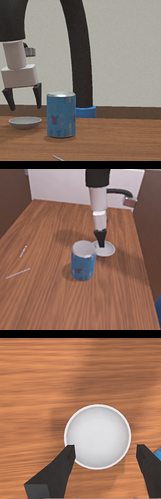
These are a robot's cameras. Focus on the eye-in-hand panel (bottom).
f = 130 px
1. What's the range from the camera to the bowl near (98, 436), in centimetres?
The depth is 19.7 centimetres.
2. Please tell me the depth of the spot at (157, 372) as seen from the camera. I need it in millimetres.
Roughly 181 millimetres.
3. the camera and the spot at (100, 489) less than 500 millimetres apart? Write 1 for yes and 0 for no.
1
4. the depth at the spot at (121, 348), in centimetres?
That's 18.1 centimetres.
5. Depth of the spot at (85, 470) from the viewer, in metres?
Close to 0.210 metres.
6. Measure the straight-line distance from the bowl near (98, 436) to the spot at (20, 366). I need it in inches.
About 5.7 inches.
